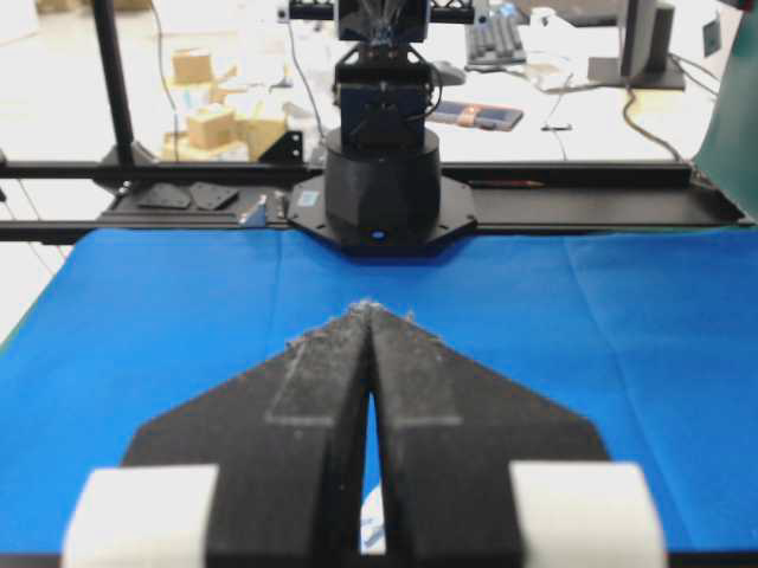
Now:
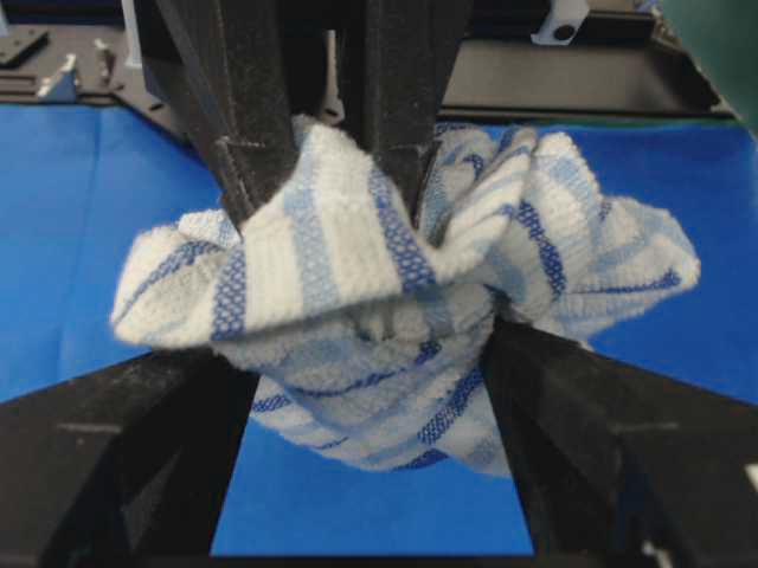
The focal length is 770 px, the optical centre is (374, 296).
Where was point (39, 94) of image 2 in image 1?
[240, 222]
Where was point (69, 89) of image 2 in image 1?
[261, 218]
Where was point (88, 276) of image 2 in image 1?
[281, 323]
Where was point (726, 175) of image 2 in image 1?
[752, 262]
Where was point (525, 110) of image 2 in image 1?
[590, 226]
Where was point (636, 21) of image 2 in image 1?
[676, 170]
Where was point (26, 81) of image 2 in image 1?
[229, 216]
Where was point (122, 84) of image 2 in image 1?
[297, 214]
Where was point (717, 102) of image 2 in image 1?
[742, 216]
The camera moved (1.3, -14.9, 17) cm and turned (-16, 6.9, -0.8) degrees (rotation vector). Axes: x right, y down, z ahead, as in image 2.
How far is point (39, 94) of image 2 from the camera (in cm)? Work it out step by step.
In image 1: (240, 222)
Lens distortion: small
Corrected for the turn = (240, 222) rotated by (16, -6.9, 0.8) degrees = (131, -16)
Parallax in y = -16 - 94 = -110 px
Pixels from centre = -16 - 296 = -312 px
Depth = (focal length * move down - pixels from centre * move ahead) / parallax = (770 * (-14.9) - (-312) * 17) / (-110) = (-11473 - (-5304)) / (-110) = -6169 / (-110) = 56.1 cm
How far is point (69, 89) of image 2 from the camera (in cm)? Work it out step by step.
In image 1: (261, 218)
Lens distortion: small
Corrected for the turn = (261, 218) rotated by (16, -6.9, 0.8) degrees = (154, -20)
Parallax in y = -20 - 89 = -109 px
Pixels from centre = -20 - 296 = -316 px
Depth = (focal length * move down - pixels from centre * move ahead) / parallax = (770 * (-14.9) - (-316) * 17) / (-109) = (-11473 - (-5372)) / (-109) = -6101 / (-109) = 56.0 cm
